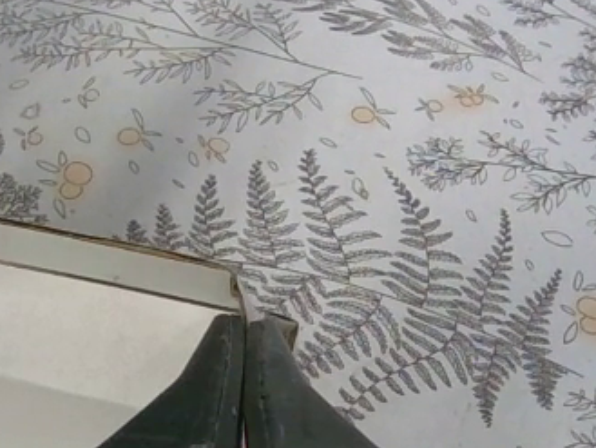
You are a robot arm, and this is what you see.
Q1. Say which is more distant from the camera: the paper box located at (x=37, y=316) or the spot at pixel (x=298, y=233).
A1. The spot at pixel (x=298, y=233).

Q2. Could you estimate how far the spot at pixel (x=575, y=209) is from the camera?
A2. 28.0 cm.

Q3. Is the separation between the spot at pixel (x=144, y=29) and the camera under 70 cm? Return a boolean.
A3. True

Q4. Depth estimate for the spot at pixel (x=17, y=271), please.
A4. 16.5 cm.

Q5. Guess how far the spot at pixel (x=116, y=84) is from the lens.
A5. 30.6 cm.

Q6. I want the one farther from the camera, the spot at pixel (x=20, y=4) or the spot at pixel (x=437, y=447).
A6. The spot at pixel (x=20, y=4).

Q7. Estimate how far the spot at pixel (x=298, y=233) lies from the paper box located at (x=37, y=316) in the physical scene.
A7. 12.3 cm.

